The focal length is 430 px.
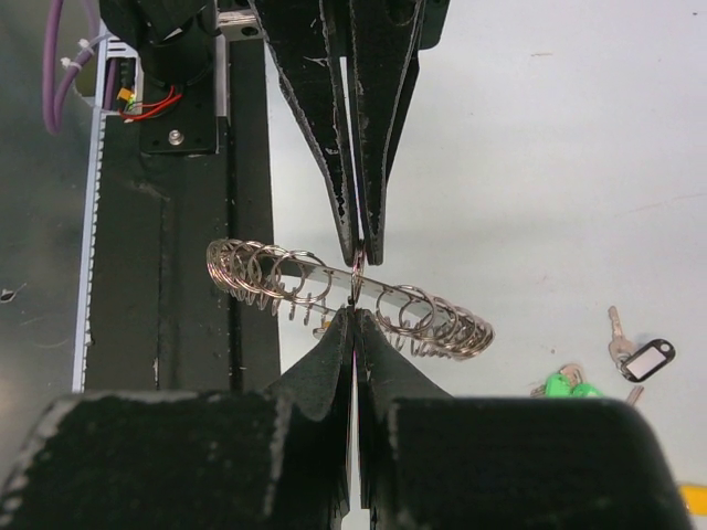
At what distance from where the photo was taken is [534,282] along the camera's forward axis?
0.413m

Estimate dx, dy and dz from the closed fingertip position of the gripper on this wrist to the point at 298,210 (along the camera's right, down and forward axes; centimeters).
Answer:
(-5.6, -7.2, 26.6)

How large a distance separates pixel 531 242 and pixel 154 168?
374 mm

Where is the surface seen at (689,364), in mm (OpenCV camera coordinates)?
(311, 91, 401)

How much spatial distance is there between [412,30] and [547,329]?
0.354 metres

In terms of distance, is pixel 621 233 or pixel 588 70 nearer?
pixel 621 233

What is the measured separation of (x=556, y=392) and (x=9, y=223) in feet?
1.700

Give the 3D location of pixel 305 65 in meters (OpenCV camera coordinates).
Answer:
(-0.014, -0.053, 0.112)

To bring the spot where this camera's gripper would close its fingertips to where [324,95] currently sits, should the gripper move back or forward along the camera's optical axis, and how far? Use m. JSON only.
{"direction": "back", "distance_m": 0.032}

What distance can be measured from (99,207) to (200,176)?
0.096 meters

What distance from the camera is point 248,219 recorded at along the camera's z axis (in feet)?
1.350

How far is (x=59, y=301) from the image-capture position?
1.235ft

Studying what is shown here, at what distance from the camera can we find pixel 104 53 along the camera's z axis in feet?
1.461

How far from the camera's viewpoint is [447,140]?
0.450 meters

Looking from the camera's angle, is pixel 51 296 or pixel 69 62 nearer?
pixel 51 296

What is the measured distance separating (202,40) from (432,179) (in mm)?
261

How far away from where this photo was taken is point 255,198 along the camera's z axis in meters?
0.418

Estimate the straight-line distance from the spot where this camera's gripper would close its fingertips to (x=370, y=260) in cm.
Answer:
2.1

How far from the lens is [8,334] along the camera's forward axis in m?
0.366

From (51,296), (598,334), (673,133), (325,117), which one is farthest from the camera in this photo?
(673,133)

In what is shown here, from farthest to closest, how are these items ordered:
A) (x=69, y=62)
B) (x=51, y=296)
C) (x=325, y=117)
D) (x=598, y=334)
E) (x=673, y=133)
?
(x=673, y=133)
(x=69, y=62)
(x=598, y=334)
(x=51, y=296)
(x=325, y=117)

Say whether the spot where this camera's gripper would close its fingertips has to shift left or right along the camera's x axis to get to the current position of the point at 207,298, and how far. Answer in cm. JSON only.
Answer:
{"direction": "left", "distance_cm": 13.4}

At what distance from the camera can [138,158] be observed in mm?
414

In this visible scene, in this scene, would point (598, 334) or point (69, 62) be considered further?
point (69, 62)

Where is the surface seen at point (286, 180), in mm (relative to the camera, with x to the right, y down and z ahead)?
(-71, -86, 424)

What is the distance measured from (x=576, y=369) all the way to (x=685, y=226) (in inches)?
7.94

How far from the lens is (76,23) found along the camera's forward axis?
0.459m
